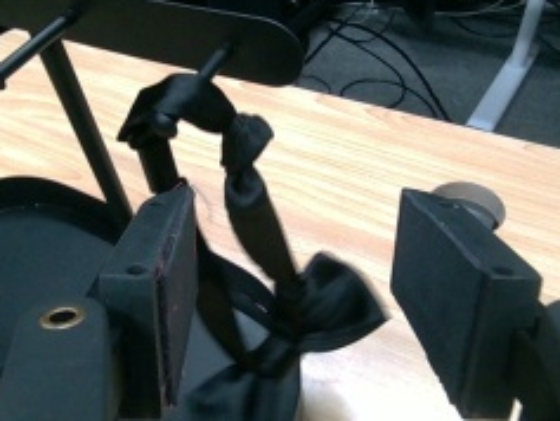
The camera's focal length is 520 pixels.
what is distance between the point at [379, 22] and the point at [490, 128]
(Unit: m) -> 0.69 m.
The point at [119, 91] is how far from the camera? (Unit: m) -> 0.48 m.
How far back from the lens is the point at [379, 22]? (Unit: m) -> 1.83 m.
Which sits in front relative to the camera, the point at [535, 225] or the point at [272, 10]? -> The point at [535, 225].
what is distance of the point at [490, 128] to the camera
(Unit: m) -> 1.35 m.
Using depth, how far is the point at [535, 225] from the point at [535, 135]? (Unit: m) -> 1.16 m.
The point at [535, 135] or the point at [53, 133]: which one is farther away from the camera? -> The point at [535, 135].
